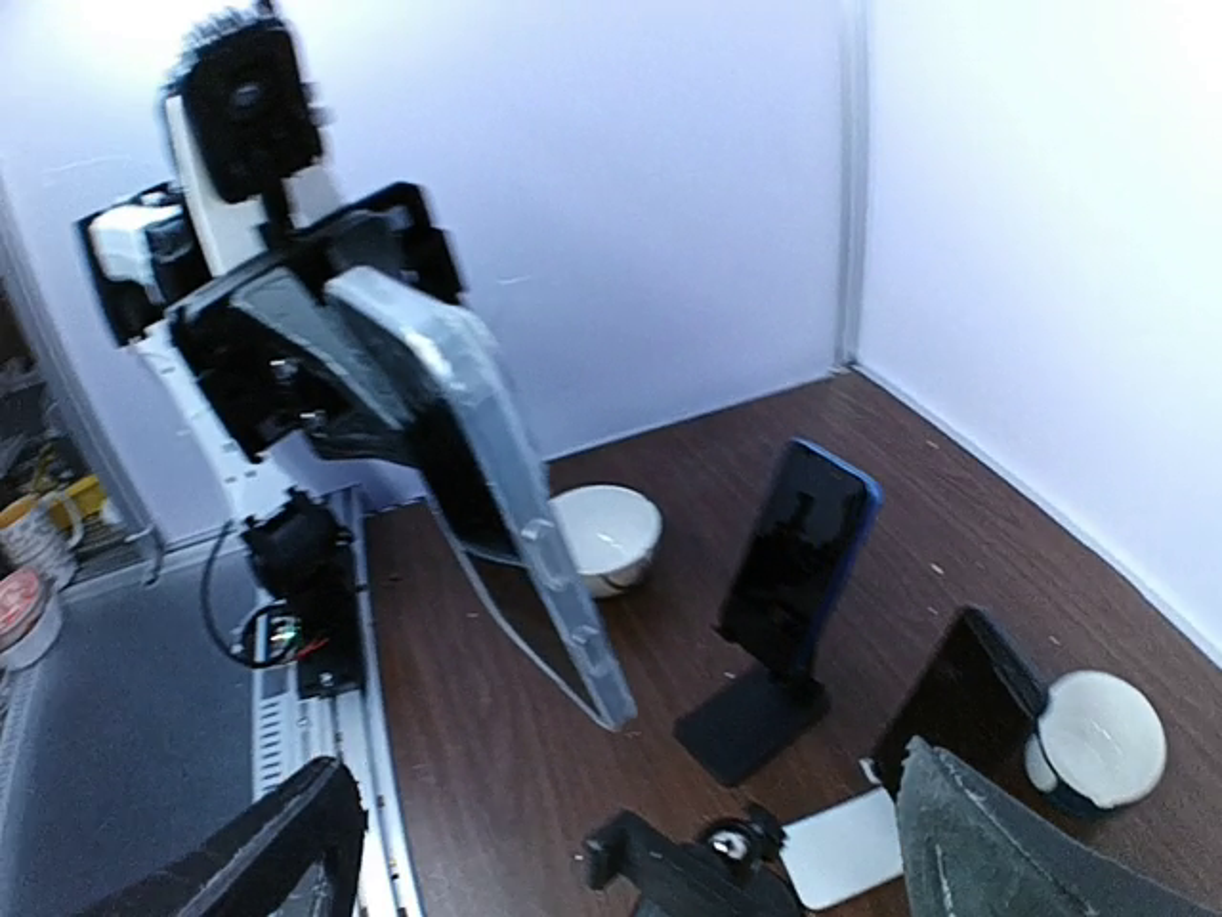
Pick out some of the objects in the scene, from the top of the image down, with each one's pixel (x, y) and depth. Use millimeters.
- blue smartphone: [818, 512], 375 mm
- white bowl: [611, 533], 625 mm
- black smartphone: [978, 700], 271 mm
- black phone stand: [734, 734], 460 mm
- white cup: [1098, 746], 373 mm

